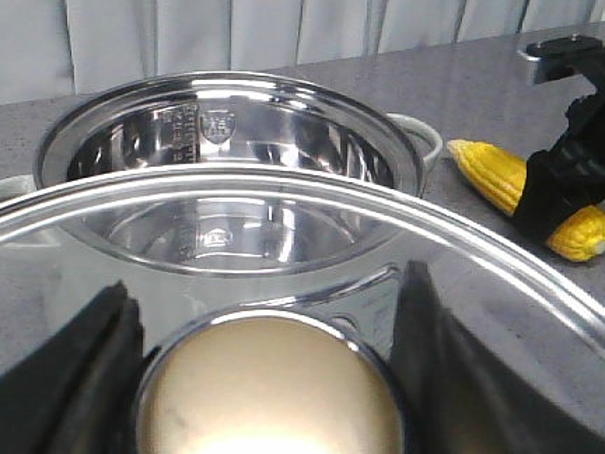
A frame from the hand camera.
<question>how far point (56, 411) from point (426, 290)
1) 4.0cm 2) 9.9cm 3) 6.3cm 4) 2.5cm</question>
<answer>3</answer>
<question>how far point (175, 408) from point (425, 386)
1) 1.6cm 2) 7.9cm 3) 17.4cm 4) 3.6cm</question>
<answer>4</answer>
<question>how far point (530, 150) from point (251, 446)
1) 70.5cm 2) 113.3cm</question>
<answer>1</answer>
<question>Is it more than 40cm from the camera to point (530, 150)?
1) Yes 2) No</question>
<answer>1</answer>
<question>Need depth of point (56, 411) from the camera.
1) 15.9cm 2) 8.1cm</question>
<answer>2</answer>
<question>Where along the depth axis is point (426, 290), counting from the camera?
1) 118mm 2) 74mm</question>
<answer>1</answer>
